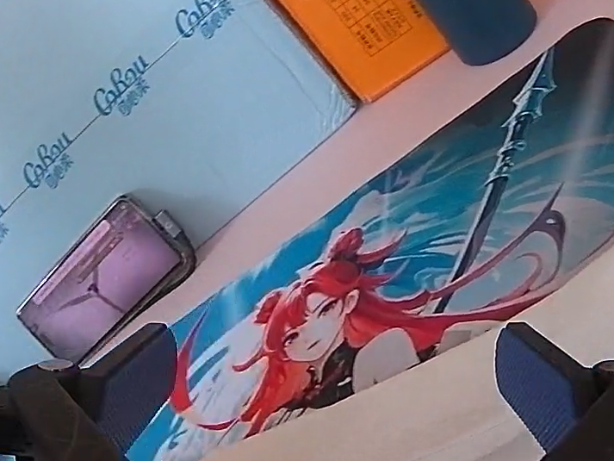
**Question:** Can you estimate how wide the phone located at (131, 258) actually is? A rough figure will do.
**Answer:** That'd be about 8cm.

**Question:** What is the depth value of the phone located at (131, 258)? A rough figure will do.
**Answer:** The camera is 51cm from the phone located at (131, 258).

